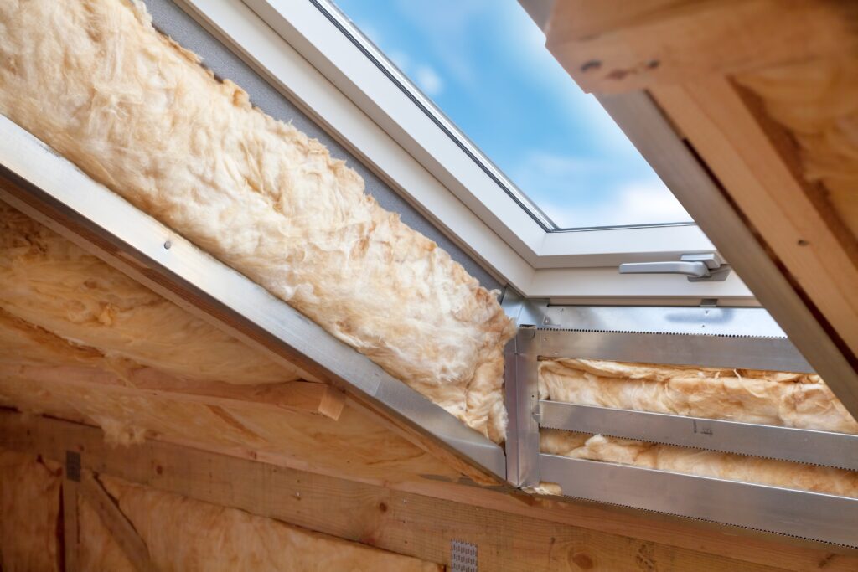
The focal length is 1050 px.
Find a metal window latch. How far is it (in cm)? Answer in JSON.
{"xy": [684, 266], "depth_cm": 126.7}
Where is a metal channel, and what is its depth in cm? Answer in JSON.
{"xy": [674, 349], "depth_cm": 129.2}
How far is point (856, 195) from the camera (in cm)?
72.8
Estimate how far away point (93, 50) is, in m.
1.047
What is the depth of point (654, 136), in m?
0.751
